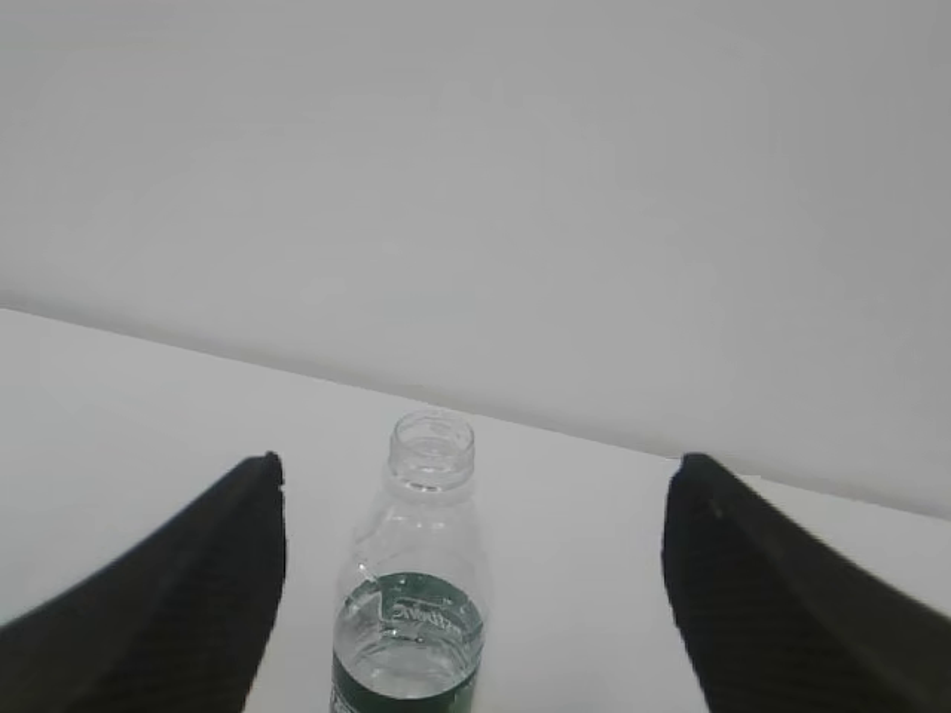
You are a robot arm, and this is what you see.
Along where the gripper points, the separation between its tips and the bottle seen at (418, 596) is 97 mm.
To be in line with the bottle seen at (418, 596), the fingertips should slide 17 mm to the left.
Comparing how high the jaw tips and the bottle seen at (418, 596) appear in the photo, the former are higher.
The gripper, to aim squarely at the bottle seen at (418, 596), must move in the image down.
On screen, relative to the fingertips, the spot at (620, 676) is lower.
